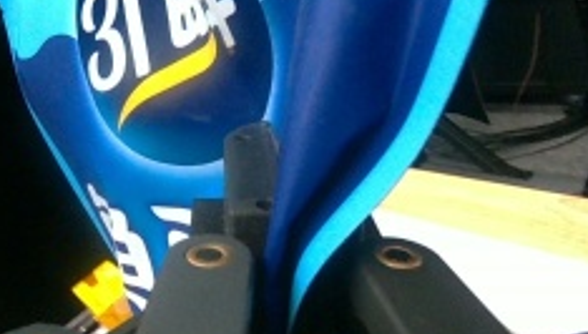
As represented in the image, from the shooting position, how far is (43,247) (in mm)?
1180

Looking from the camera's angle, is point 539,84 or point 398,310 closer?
point 398,310

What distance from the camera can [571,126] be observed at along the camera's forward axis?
1637 millimetres

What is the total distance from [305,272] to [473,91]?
5.561 ft

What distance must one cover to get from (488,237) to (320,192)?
44.9 centimetres

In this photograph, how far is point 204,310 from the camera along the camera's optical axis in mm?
64

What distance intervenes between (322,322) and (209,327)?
0.03 meters

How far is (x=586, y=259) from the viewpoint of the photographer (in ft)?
1.50

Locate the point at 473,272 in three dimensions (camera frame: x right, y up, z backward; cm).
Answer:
(14.2, -8.4, -46.7)

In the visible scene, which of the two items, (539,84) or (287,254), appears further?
(539,84)

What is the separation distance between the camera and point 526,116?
1.72 m

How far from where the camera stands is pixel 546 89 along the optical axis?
1.65 meters

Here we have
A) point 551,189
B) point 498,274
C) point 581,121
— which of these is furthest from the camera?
point 581,121

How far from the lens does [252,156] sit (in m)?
0.11

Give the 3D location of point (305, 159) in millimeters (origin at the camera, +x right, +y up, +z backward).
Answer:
(1, 1, -75)

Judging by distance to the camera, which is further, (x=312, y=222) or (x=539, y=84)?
(x=539, y=84)

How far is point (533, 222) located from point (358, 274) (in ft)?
1.59

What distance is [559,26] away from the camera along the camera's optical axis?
59.76 inches

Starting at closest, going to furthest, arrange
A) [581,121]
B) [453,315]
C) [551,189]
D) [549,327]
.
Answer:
[453,315]
[549,327]
[551,189]
[581,121]

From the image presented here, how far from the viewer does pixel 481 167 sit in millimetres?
1600

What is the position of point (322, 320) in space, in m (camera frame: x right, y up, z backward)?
(0.004, -0.022, -0.082)

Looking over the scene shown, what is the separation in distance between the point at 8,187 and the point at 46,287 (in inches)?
10.04

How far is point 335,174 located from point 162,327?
3.1 cm
